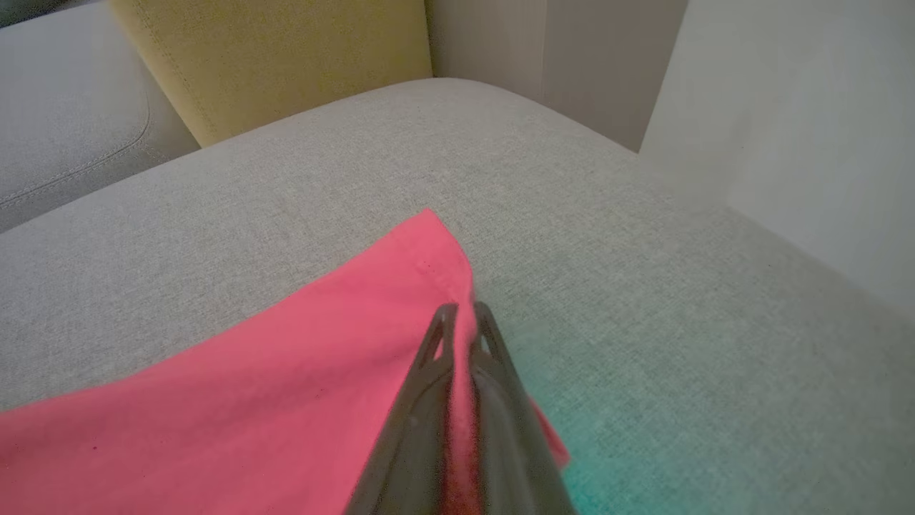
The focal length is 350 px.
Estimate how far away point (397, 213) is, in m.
0.196
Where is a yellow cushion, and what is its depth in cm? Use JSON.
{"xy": [252, 59], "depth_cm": 34.6}
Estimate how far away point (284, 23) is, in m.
0.339
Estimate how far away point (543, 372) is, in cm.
13.6
